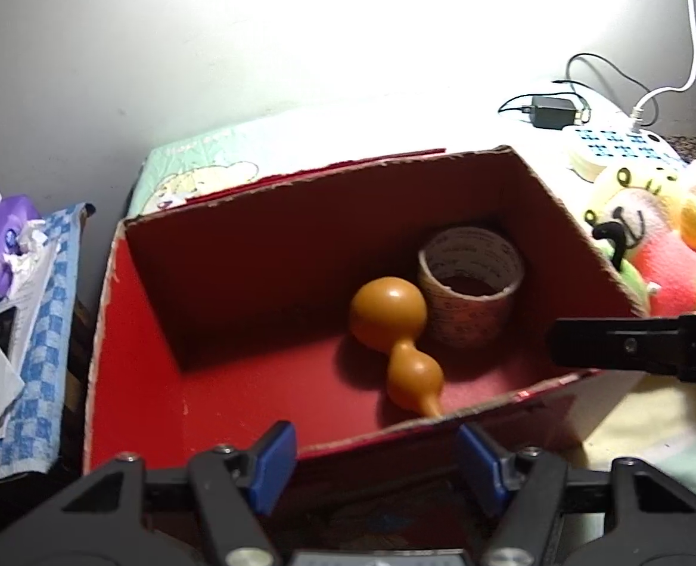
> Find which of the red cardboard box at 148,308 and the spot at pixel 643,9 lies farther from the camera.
I'd go with the spot at pixel 643,9.
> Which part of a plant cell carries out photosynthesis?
the chloroplast
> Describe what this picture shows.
A gripper is positioned at an open red box holding an orange-brown gourd and a short cardboard ring, with plush toys and a black adapter nearby.
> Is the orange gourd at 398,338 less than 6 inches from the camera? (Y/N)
N
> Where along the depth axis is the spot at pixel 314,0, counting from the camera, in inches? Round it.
21 inches or so.
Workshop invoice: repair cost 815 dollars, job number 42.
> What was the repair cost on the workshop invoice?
815 dollars
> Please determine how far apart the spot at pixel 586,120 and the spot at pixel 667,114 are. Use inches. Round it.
I get 17 inches.
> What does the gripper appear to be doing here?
picking or placing objects at a box
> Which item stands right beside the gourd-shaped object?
a cardboard tube or tape roll
